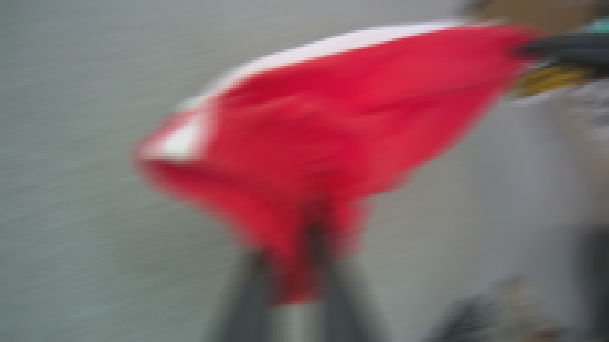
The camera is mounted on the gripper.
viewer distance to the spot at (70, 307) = 5 inches
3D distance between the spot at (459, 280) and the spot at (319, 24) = 13 inches
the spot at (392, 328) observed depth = 9 inches
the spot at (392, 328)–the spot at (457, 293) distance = 4 inches
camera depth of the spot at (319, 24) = 11 inches
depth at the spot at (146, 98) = 7 inches
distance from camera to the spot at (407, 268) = 9 inches
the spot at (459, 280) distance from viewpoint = 10 inches
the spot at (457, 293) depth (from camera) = 10 inches
